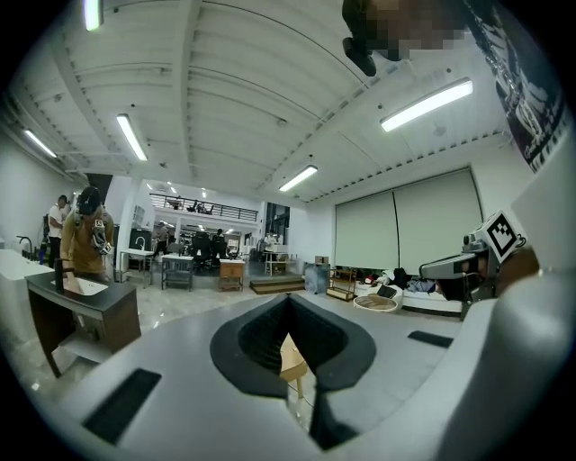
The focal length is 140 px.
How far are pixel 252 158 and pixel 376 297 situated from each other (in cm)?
354.0

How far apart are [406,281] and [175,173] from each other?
5918 mm

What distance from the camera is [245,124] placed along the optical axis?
1695mm

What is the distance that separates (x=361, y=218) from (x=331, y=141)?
219.2 centimetres

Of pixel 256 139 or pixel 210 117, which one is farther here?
pixel 256 139

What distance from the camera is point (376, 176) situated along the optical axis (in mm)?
2764

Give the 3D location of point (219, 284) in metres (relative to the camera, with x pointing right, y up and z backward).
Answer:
(-1.707, -1.410, -3.118)

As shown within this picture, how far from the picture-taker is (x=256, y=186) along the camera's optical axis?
385.2cm

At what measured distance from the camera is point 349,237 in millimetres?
3593

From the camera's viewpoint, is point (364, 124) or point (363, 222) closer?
point (364, 124)

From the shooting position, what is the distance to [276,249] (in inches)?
177.88

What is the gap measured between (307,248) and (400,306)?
10.882 ft

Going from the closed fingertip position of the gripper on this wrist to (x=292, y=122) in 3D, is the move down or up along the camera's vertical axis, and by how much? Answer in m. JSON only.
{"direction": "up", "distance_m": 1.576}

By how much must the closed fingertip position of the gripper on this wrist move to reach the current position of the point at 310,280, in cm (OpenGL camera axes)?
(66.9, -137.5, -347.2)

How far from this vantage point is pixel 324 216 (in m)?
4.203

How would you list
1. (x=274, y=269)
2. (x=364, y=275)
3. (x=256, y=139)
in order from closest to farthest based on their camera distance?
1. (x=256, y=139)
2. (x=364, y=275)
3. (x=274, y=269)

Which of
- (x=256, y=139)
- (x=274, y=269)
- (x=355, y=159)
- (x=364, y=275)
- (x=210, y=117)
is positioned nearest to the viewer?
(x=210, y=117)

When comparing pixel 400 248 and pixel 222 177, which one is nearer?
pixel 400 248

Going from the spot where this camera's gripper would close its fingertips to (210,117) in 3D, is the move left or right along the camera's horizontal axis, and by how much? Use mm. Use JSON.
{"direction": "left", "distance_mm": 1112}

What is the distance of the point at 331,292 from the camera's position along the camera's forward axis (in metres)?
3.244

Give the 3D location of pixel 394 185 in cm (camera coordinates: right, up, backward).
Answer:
(238.4, 96.4, -245.9)

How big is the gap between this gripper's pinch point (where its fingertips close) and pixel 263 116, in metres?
2.195

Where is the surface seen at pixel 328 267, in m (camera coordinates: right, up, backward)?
(1.203, -1.109, -3.673)

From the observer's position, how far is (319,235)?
4331 millimetres

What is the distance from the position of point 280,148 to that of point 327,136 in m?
0.885

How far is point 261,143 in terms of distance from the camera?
83.33 inches

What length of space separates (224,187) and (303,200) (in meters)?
2.651
